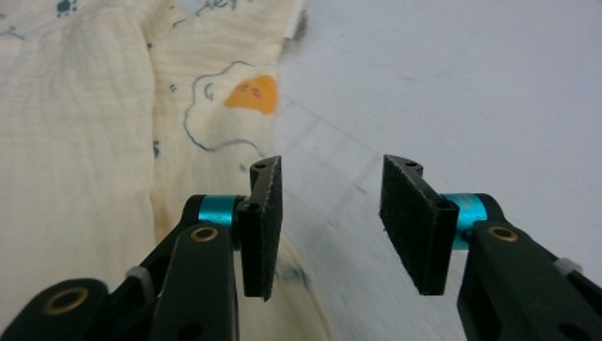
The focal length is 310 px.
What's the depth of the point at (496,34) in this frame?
22.4 cm
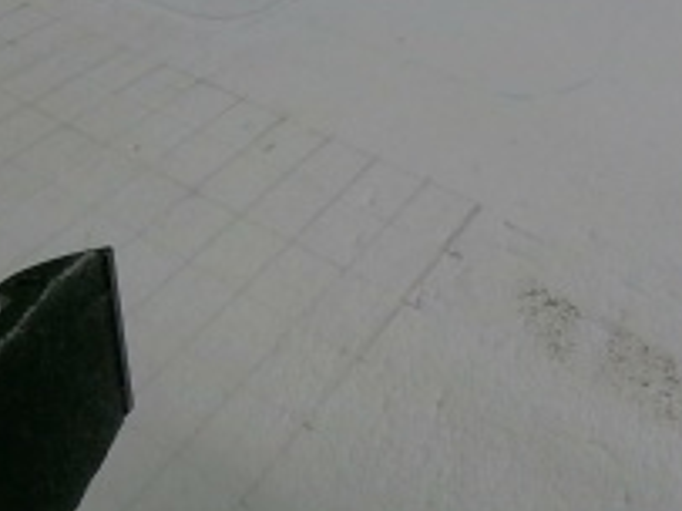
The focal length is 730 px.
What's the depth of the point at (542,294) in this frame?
20.7 cm
